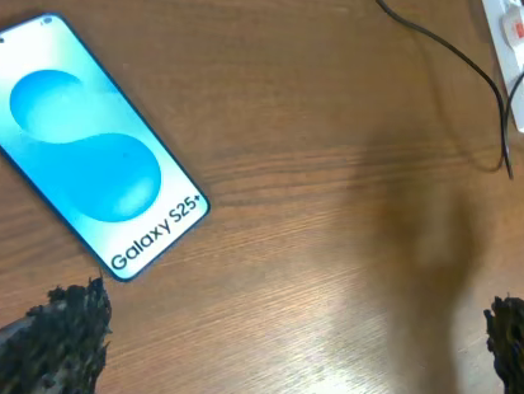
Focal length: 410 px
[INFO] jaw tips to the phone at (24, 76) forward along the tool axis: 16.6 cm
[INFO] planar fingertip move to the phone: left by 16.3 cm and up by 1.7 cm
